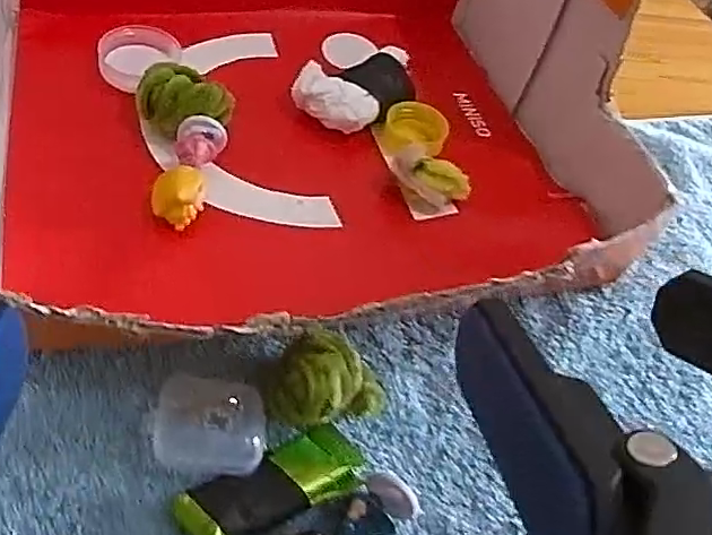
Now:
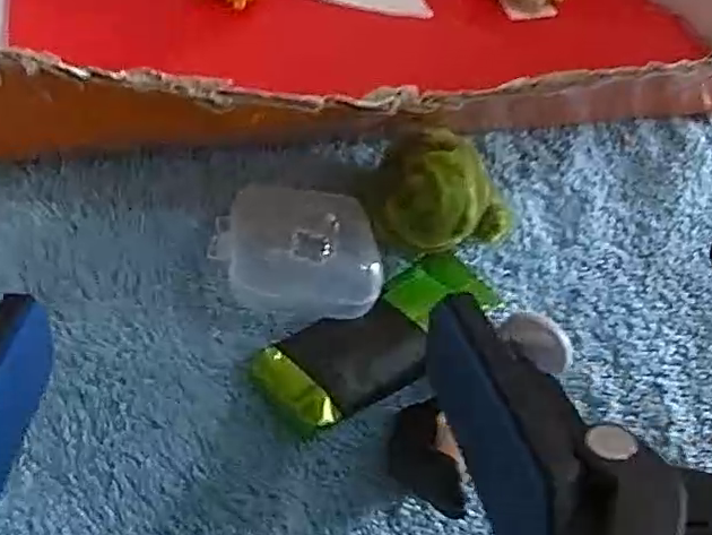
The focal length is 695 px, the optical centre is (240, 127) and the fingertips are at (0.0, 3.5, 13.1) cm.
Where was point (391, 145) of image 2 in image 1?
[285, 345]
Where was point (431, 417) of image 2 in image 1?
out of view
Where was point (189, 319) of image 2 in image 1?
[129, 470]
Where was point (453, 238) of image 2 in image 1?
[322, 417]
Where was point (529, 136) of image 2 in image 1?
[417, 323]
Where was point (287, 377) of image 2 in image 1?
[193, 513]
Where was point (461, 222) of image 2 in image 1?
[326, 407]
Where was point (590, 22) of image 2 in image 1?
[487, 218]
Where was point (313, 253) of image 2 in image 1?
[219, 427]
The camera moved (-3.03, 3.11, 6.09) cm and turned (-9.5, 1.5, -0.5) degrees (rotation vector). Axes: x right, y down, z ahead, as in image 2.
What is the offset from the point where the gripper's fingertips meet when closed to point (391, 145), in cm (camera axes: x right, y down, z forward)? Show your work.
Same point in image 1: (285, 345)
Lens distortion: small
Corrected for the turn = (285, 345) rotated by (9.5, -1.5, 0.5) degrees = (264, 224)
Disparity in x = 264 − 391 = -127 px
Pixels from centre = 264 − 240 = 24 px
Depth = (focal length × move right − pixels from centre × move ahead) ÷ disparity = (695 × (-3.03) − 24 × 6.09) ÷ (-127) = (-2105.85 − 146.16) ÷ (-127) = -2252.01 ÷ (-127) = 17.7 cm
Right of the camera = (x − centre x) × depth ÷ focal length = (391 − 240) × 17.7 ÷ 695 = 3.8 cm
Down from the camera = (y − centre y) × depth ÷ focal length = (145 − 127) × 17.7 ÷ 695 = 0.5 cm
Offset = (right, down, depth) − fingertips = (3.8, 0.5, 17.7) − (0.0, 3.5, 13.1) = (3.8, -3.0, 4.6) cm
Between the fingers? no
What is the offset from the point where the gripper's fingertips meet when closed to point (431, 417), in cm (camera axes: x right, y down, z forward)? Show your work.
Same point in image 1: out of view, so can't triangulate
Depth by eye ≈ 13.5 cm
Right of the camera ≈ 4.1 cm
Down from the camera ≈ 6.2 cm
Offset = (right, down, depth) − fingertips = (4.1, 6.2, 13.5) − (0.0, 3.5, 13.1) = (4.1, 2.7, 0.4) cm
Between the fingers? no
